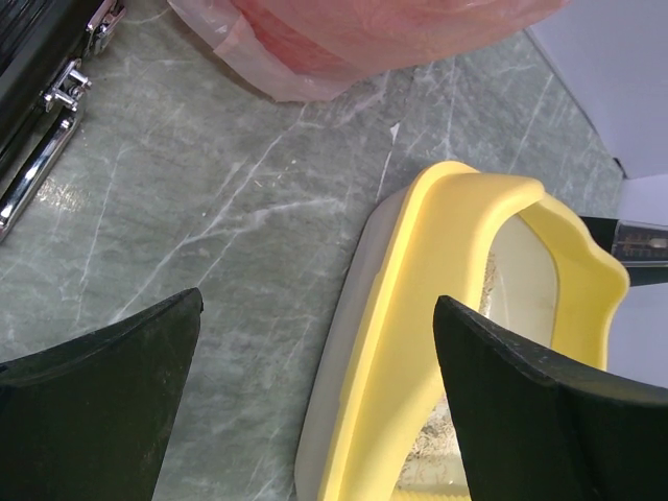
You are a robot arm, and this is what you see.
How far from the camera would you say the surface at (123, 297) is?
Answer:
Maybe 27.8 cm.
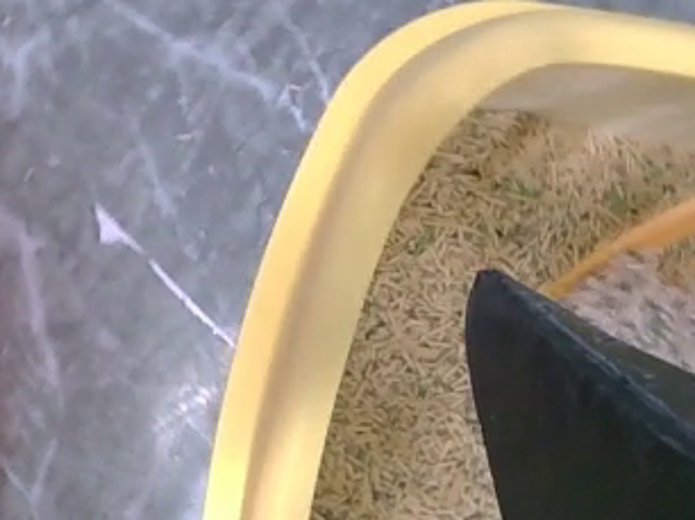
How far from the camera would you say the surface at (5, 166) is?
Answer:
Maybe 39.2 cm.
